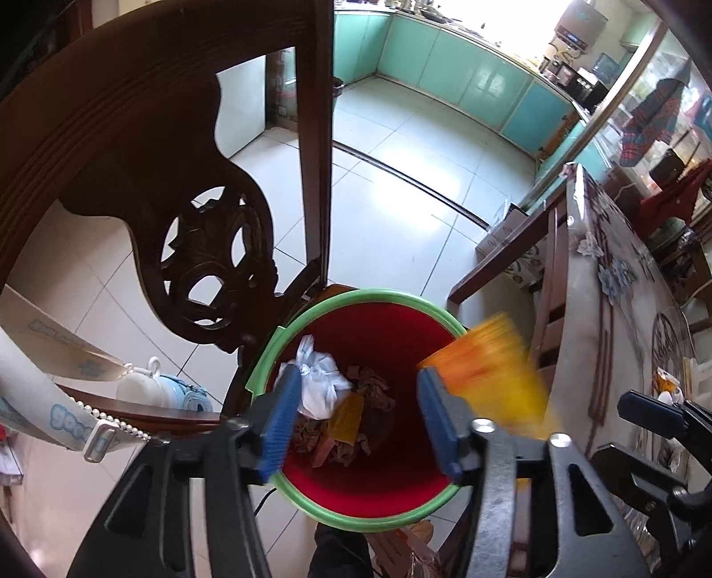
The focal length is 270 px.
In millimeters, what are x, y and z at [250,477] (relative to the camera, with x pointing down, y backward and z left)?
(50, -61, 30)

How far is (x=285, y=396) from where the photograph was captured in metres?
0.09

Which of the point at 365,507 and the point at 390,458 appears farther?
the point at 390,458

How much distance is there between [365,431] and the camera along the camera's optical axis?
40.8cm

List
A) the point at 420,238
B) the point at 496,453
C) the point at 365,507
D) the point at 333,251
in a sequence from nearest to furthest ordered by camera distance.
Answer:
the point at 496,453 < the point at 365,507 < the point at 333,251 < the point at 420,238

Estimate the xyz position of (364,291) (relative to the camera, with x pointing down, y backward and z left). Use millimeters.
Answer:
(-9, -280, -8)

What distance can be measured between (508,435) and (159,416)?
0.865 ft

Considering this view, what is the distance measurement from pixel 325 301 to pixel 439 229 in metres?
1.10

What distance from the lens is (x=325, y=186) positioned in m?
0.34

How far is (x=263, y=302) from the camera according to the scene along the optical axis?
34.6 centimetres

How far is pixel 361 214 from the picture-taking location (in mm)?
1180

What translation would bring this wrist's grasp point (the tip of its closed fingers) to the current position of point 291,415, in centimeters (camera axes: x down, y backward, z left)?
(0.9, 3.4, 2.5)

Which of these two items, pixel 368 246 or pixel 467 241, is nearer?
pixel 368 246

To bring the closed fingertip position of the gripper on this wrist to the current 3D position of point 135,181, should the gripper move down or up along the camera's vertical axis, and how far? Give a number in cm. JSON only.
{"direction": "up", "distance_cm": 10.8}

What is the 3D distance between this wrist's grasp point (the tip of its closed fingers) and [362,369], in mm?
325

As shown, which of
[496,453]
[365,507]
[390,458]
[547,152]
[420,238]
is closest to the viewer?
[496,453]

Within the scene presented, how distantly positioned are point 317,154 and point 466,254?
1074 millimetres

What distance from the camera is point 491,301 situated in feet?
3.67

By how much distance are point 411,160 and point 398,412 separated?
4.692 feet

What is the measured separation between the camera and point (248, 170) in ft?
3.87

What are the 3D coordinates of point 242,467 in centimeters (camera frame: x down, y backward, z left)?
(4.6, -6.1, 3.1)

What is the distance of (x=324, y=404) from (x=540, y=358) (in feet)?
1.02

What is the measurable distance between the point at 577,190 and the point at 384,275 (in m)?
0.77

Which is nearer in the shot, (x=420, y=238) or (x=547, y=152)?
(x=420, y=238)

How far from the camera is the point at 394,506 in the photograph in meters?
0.22

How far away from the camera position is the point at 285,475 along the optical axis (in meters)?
0.20

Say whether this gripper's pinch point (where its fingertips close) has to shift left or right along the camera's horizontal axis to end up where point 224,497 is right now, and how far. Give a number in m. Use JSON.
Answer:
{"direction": "left", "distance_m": 0.031}
